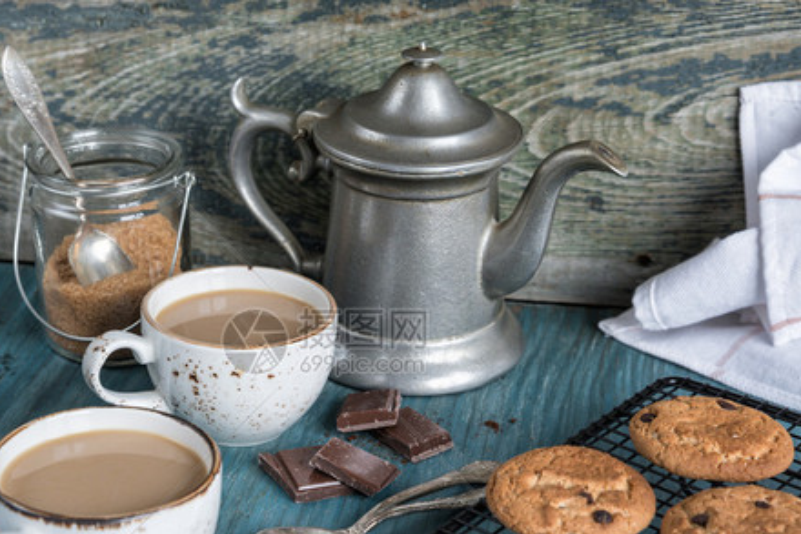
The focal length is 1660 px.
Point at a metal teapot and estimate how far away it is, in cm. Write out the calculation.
Location: (415, 223)
Edges: (361, 95), (481, 383)
Span in pixels = √((481 − 361)² + (383 − 95)²) = 312 px
Real span ≈ 17.8 cm
Depth = focal length × real span ÷ span in pixels = 1660 × 17.8 ÷ 312 = 94.7 cm
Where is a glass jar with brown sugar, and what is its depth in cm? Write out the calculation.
Location: (113, 206)
Edges: (66, 356), (133, 128)
Span in pixels = √((133 − 66)² + (356 − 128)²) = 238 px
Real span ≈ 14.1 cm
Depth = focal length × real span ÷ span in pixels = 1660 × 14.1 ÷ 238 = 98.3 cm
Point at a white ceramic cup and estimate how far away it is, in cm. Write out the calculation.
Location: (219, 369)
Edges: (82, 367), (334, 356)
Span in pixels = √((334 − 82)² + (367 − 356)²) = 252 px
Real span ≈ 13.4 cm
Depth = focal length × real span ÷ span in pixels = 1660 × 13.4 ÷ 252 = 88.3 cm
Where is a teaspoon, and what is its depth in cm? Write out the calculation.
Location: (88, 237)
Edges: (8, 46), (106, 276)
Span in pixels = √((106 − 8)² + (276 − 46)²) = 250 px
Real span ≈ 14.6 cm
Depth = focal length × real span ÷ span in pixels = 1660 × 14.6 ÷ 250 = 96.9 cm
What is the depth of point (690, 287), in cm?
99.4
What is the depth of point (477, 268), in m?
0.96
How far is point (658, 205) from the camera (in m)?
1.04
